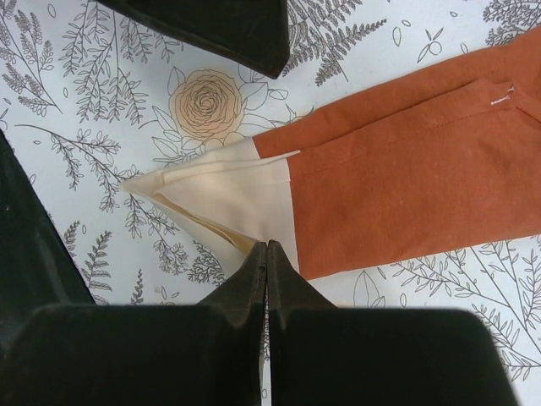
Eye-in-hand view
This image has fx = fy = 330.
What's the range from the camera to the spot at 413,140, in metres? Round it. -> Somewhere near 0.16 metres.
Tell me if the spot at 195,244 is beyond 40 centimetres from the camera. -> No
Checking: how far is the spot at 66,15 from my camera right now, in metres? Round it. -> 0.19 metres.
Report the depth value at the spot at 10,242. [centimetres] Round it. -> Its depth is about 20 centimetres.
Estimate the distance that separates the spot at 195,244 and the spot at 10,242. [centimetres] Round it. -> My estimate is 11 centimetres.
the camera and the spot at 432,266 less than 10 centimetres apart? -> No
